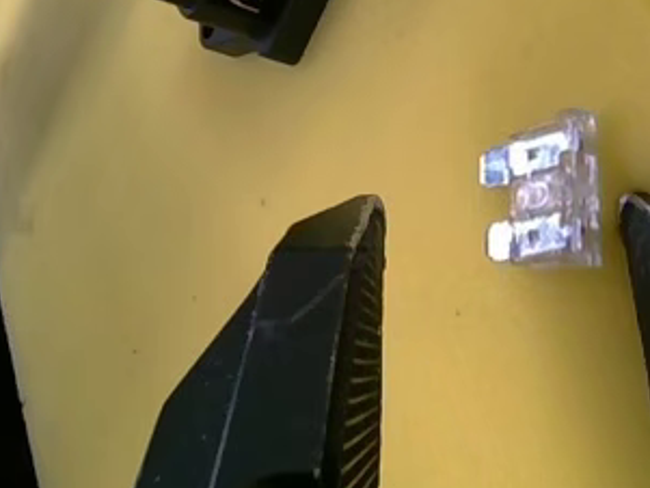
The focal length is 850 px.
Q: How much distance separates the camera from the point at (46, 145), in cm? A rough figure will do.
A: I'd say 29 centimetres.
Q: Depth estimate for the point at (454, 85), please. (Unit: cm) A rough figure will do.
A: 12 centimetres, roughly.
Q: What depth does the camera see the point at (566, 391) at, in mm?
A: Roughly 100 millimetres from the viewpoint.
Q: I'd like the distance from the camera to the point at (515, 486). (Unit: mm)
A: Estimated at 105 millimetres.
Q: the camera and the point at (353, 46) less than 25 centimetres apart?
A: yes
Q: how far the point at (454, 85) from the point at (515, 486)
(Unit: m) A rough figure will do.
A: Close to 0.06 metres.
